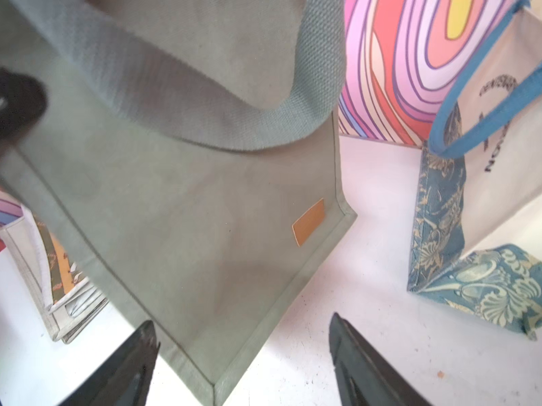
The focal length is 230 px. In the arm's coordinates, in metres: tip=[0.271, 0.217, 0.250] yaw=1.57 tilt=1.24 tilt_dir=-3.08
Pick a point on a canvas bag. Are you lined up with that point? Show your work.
Canvas bag: pixel (498, 241)
Spot straight below the gripper: (279, 403)
Error right in the picture ~ 0.223 m
Error up in the picture ~ 0.099 m
Picture right, in the arm's axes = (cos(yaw), sin(yaw)) = (cos(1.57), sin(1.57)) = (0.001, 1.000)
Picture up, in the arm's axes = (-sin(yaw), cos(yaw)) = (-1.000, 0.001)
Move = error right * picture right + error up * picture up = 0.223 * (0.001, 1.000) + 0.099 * (-1.000, 0.001) = (-0.099, 0.223) m
New position = tip + move = (0.271, 0.217) + (-0.099, 0.223) = (0.172, 0.440) m
Length of the move = sqrt((-0.099)**2 + 0.223**2) = 0.244 m
Lined up (within 0.02 m)? 0.244 >= 0.02, so no
